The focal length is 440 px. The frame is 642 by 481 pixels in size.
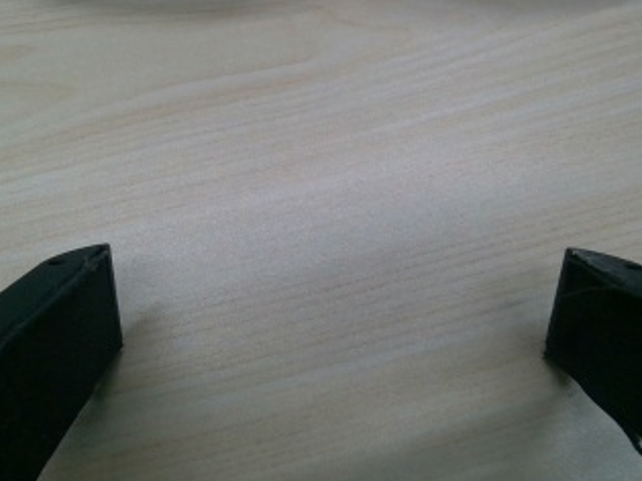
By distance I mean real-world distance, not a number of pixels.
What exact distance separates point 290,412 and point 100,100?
0.10 m

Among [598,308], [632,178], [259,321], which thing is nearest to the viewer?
[598,308]

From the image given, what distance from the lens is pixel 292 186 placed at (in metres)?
0.12

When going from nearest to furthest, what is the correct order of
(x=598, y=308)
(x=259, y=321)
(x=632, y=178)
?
1. (x=598, y=308)
2. (x=259, y=321)
3. (x=632, y=178)

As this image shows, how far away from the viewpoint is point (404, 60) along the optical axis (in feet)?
0.45

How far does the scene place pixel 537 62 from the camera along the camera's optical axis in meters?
0.14

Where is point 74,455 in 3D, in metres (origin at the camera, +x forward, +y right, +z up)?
(0.085, -0.050, -0.043)

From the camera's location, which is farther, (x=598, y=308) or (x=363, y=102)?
(x=363, y=102)

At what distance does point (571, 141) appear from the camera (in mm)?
125

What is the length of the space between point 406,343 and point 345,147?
5.5 centimetres

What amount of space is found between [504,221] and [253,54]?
8.8cm

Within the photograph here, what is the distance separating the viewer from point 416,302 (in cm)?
10.2

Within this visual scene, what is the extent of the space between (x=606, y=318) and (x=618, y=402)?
0.53 inches

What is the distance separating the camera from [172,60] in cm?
13.4

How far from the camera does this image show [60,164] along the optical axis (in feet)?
0.38

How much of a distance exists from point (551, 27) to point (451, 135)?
5.9 centimetres

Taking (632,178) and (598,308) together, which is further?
(632,178)

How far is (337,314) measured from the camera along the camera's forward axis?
3.95 inches

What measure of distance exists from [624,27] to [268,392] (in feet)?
0.52

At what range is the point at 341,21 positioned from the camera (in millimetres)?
145

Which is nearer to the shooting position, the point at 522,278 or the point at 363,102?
the point at 522,278

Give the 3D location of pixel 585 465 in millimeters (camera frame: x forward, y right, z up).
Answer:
(89, 52, -44)

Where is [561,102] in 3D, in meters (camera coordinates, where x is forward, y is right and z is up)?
(0.131, 0.069, 0.040)
